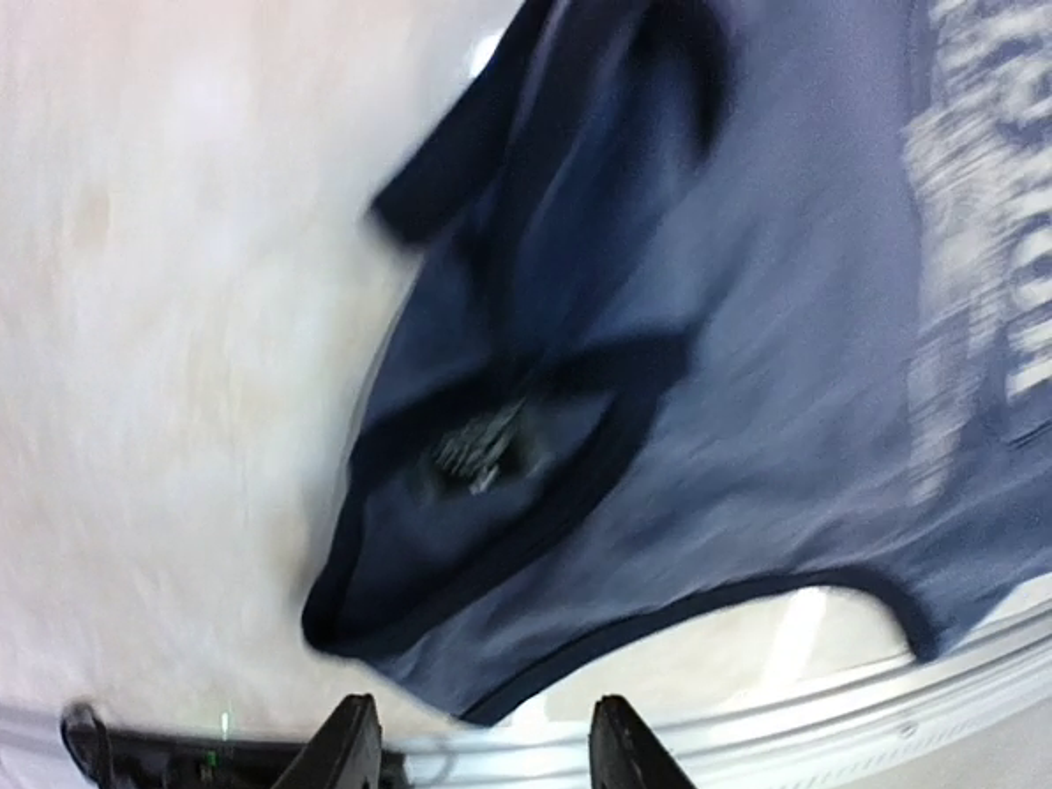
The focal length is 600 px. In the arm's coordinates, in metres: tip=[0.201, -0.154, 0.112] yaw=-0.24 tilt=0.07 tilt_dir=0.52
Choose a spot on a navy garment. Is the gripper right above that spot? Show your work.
Navy garment: at (721, 352)
Where the gripper would land: (467, 459)
Error right in the picture: about 0.081 m
Error up in the picture: about 0.034 m
Picture right, in the arm's axes = (cos(yaw), sin(yaw)) = (cos(-0.24), sin(-0.24)) = (0.971, -0.238)
Picture up, in the arm's axes = (-sin(yaw), cos(yaw)) = (0.238, 0.971)
Move = error right * picture right + error up * picture up = 0.081 * (0.971, -0.238) + 0.034 * (0.238, 0.971) = (0.087, 0.014) m
Target = tip + move = (0.201, -0.154) + (0.087, 0.014) = (0.288, -0.140) m
Distance to move = sqrt(0.087^2 + 0.014^2) = 0.088 m
Lined up (within 0.02 m)? 0.088 >= 0.02, so no
